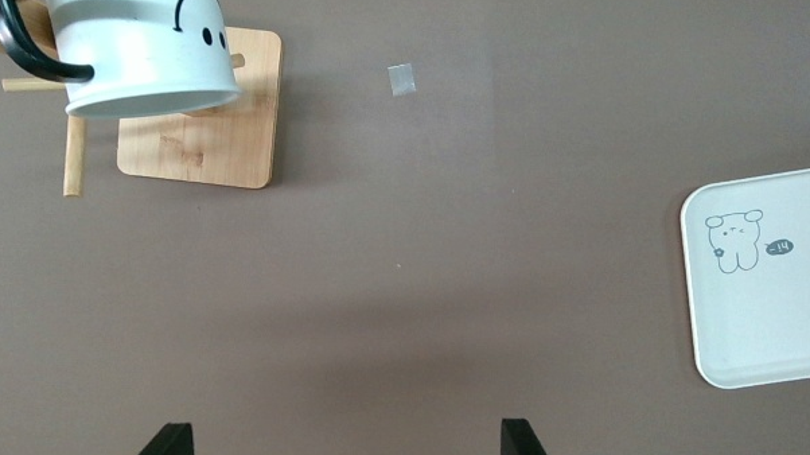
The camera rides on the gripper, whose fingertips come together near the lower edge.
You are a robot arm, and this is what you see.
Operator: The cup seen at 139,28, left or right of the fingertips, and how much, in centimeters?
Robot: 11.1cm left
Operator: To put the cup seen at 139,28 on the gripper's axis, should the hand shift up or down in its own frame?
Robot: Up
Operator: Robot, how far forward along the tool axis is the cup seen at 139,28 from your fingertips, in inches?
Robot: About 4.2in
